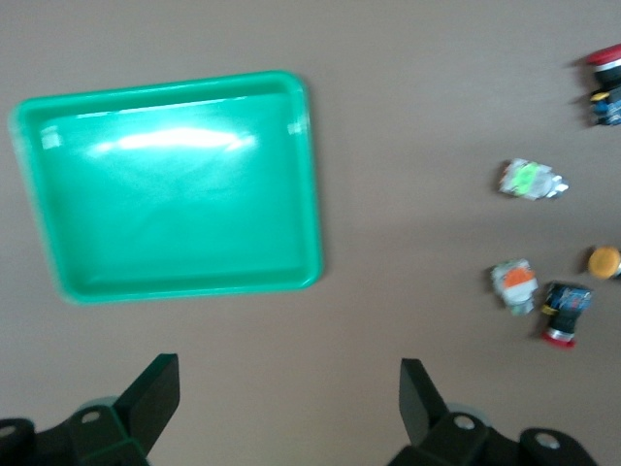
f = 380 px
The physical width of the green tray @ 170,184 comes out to 34.2 centimetres.
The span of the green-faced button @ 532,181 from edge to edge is 4.0 centimetres.
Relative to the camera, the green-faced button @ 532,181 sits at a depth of 41.6 centimetres.
